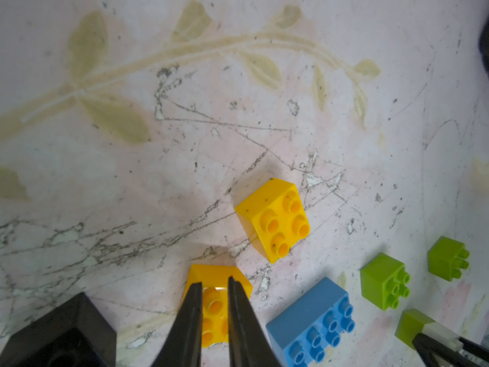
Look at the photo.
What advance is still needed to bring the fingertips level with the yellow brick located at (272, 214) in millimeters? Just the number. 24
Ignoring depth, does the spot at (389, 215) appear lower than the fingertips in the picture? no
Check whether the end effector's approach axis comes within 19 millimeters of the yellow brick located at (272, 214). no
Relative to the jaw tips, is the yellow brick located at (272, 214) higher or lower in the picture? higher
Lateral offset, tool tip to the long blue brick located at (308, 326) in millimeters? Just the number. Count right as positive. 64
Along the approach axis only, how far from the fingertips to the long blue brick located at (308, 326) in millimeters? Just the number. 21
